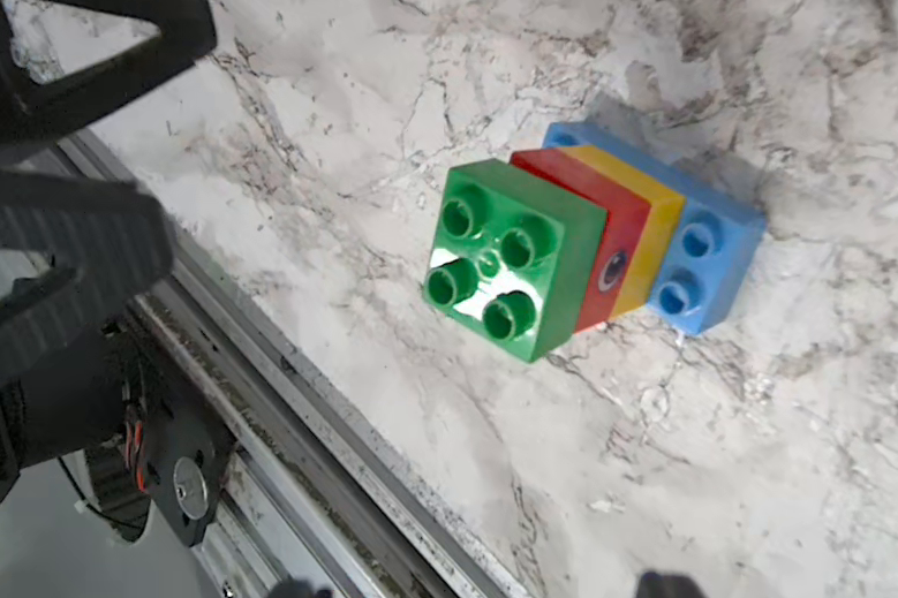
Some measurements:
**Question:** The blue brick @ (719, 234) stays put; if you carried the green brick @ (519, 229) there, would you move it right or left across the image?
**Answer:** right

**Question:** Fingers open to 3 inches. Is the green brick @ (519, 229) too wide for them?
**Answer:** no

